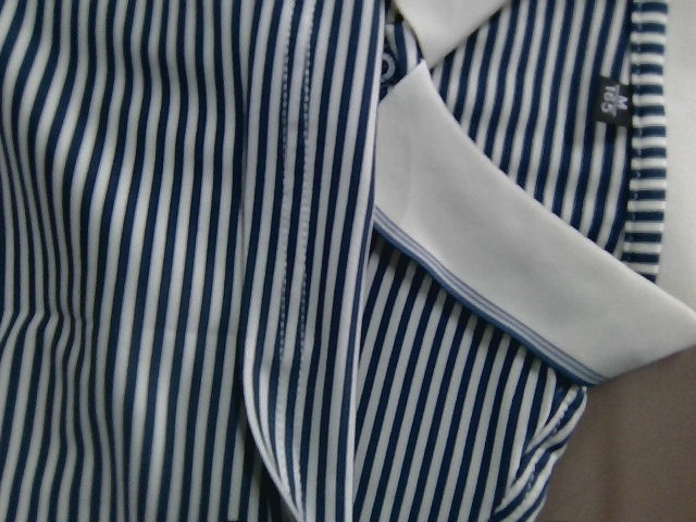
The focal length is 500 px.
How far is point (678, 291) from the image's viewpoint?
0.159 meters

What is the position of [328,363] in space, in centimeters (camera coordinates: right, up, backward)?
(-0.6, -3.2, -15.6)

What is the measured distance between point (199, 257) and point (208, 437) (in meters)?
0.057

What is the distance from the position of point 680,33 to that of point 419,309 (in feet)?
0.399

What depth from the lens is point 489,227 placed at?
0.531ft

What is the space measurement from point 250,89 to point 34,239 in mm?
85

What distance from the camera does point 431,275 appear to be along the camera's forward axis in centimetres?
16.2

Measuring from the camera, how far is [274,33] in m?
0.155

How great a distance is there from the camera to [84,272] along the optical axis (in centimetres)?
15.5

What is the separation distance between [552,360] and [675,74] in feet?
0.327

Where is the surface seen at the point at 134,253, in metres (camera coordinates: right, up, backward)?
(-0.066, 0.002, -0.155)

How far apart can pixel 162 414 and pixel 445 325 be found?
0.305ft

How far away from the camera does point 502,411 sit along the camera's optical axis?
0.531 feet

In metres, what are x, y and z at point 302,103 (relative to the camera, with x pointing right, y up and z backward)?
(-0.014, 0.048, -0.155)

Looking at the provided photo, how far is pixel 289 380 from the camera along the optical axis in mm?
158

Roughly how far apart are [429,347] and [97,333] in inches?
4.08

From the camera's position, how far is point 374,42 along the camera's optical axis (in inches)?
6.14

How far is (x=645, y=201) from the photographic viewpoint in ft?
0.522
